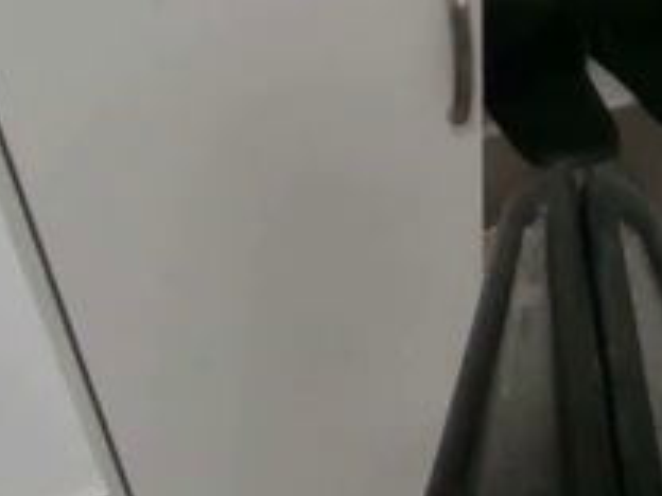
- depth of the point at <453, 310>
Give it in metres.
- 0.587 m.
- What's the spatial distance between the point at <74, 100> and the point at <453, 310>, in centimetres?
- 24.5 cm.
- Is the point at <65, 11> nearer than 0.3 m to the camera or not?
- No.
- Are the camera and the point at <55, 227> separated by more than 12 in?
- Yes.
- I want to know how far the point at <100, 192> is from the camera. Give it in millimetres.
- 468 mm.
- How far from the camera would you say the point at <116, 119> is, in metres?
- 0.450 m.
